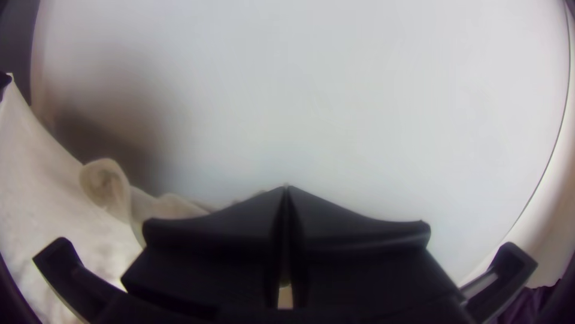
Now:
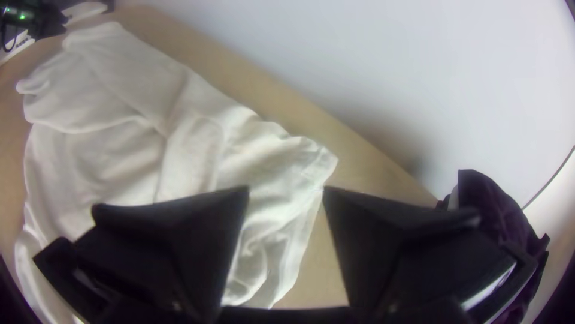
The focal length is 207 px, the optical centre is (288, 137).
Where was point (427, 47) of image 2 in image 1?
[363, 104]
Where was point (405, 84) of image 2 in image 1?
[335, 175]
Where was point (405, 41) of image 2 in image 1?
[320, 106]
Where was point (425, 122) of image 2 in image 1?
[377, 211]
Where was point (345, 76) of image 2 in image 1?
[237, 183]
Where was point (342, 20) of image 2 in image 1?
[208, 98]
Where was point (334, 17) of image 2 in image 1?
[195, 96]
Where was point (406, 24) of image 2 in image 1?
[318, 74]
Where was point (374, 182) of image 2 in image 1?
out of view
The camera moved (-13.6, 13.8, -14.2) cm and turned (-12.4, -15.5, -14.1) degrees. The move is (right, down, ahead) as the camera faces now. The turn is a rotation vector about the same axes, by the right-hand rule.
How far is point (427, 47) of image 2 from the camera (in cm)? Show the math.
In image 1: (363, 104)
Lens distortion: too large to triangulate
Depth by eye: about 33.3 cm
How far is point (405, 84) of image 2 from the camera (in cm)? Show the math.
In image 1: (335, 175)
Lens distortion: too large to triangulate
Depth by eye: about 40.3 cm
